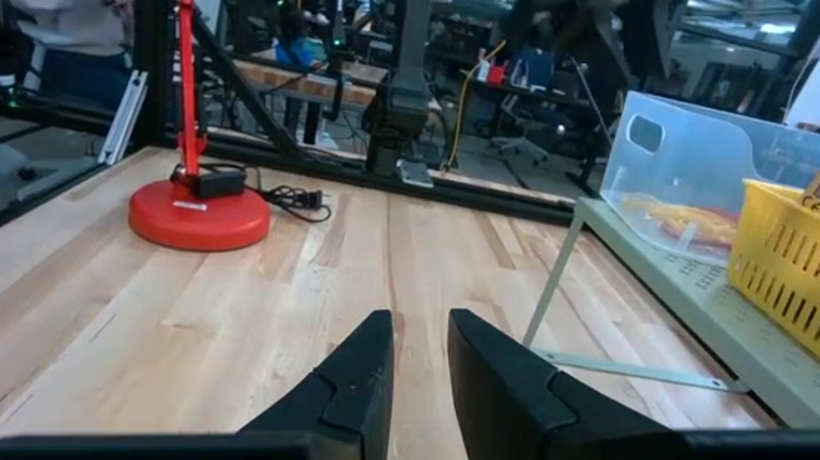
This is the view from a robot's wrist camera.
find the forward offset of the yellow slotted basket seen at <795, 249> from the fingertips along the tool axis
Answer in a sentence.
The approach depth from the fingertips to the yellow slotted basket seen at <795, 249> is about 0.126 meters.
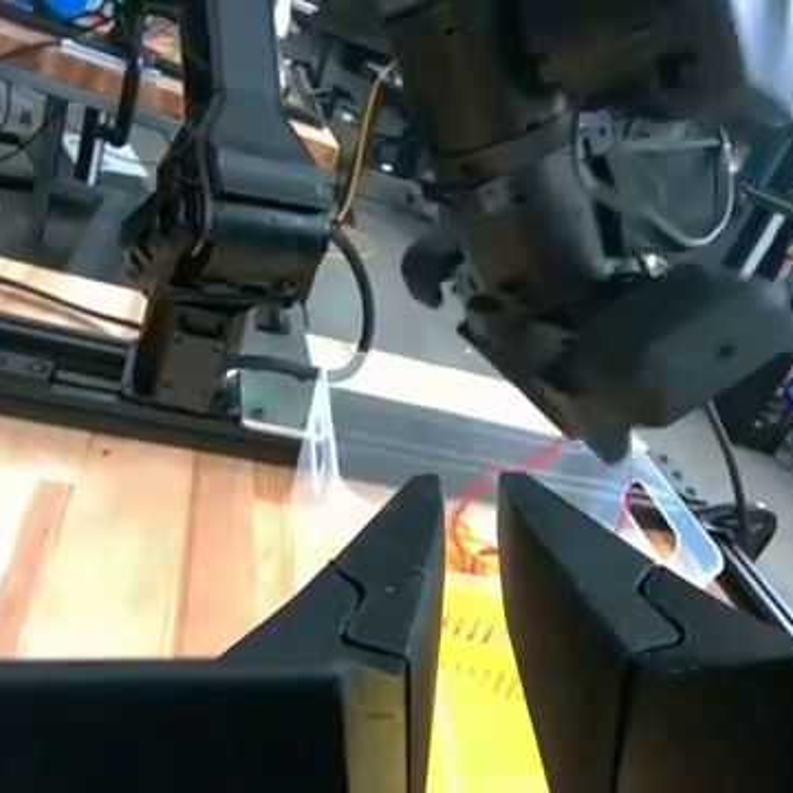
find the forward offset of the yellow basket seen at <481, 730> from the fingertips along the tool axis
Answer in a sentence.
The approach depth from the fingertips to the yellow basket seen at <481, 730> is about 0.135 meters.
